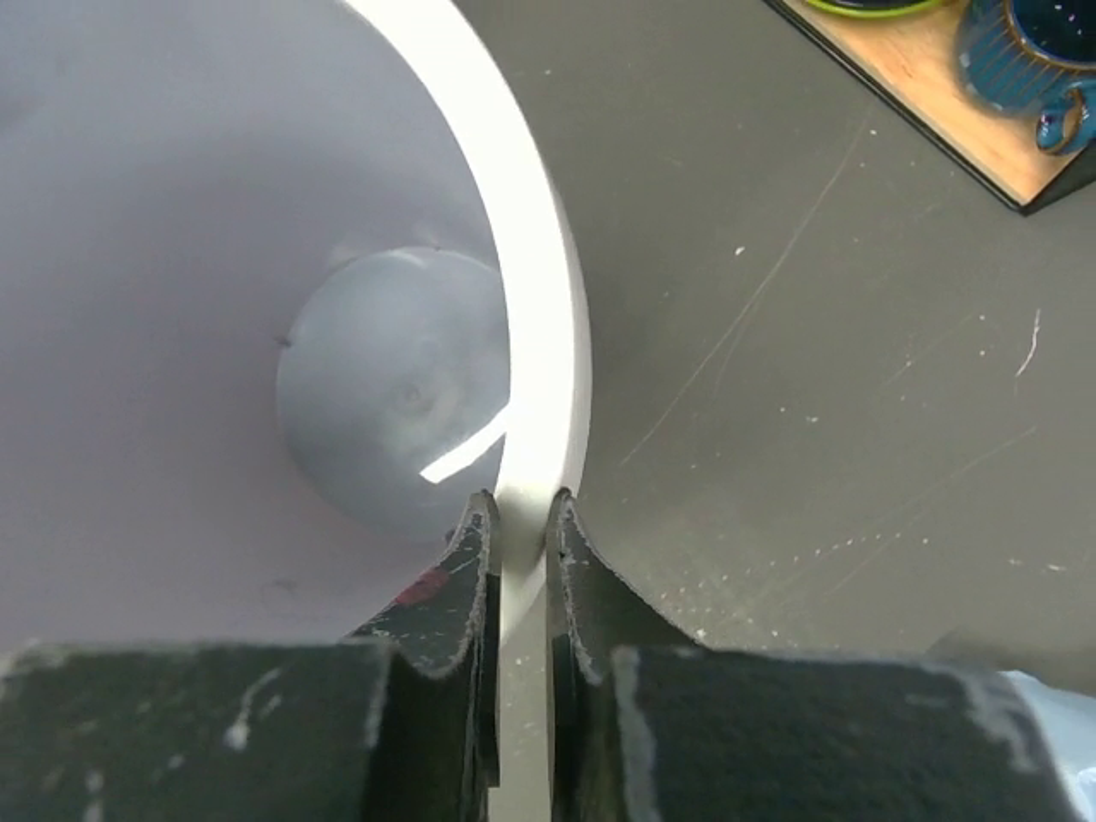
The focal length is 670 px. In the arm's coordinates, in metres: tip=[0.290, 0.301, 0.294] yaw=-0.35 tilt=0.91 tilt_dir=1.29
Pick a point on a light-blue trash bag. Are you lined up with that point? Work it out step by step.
Light-blue trash bag: at (1067, 714)
Spot straight below the gripper: (578, 464)
Gap right in the picture ≈ 0.265 m
Gap up in the picture ≈ -0.131 m
Picture right, in the arm's axes = (cos(yaw), sin(yaw)) = (cos(-0.35), sin(-0.35)) = (0.939, -0.343)
Picture up, in the arm's axes = (-sin(yaw), cos(yaw)) = (0.343, 0.939)
Move = gap right × picture right + gap up × picture up = 0.265 × (0.939, -0.343) + (-0.131) × (0.343, 0.939) = (0.204, -0.214) m
Goal = tip + move = (0.290, 0.301) + (0.204, -0.214) = (0.494, 0.087) m
Length of the move = √(0.204² + (-0.214)²) = 0.296 m
Lined up (within 0.02 m)? 0.296 ≥ 0.02, so no
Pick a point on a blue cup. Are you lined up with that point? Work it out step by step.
Blue cup: at (1024, 50)
Spot straight below the gripper: (578, 464)
Gap right in the picture ≈ 0.223 m
Gap up in the picture ≈ 0.208 m
Picture right, in the arm's axes = (cos(yaw), sin(yaw)) = (cos(-0.35), sin(-0.35)) = (0.939, -0.343)
Picture up, in the arm's axes = (-sin(yaw), cos(yaw)) = (0.343, 0.939)
Move = gap right × picture right + gap up × picture up = 0.223 × (0.939, -0.343) + 0.208 × (0.343, 0.939) = (0.281, 0.119) m
Goal = tip + move = (0.290, 0.301) + (0.281, 0.119) = (0.571, 0.420) m
Length of the move = √(0.281² + 0.119²) = 0.305 m
Lined up (within 0.02 m)? 0.305 ≥ 0.02, so no
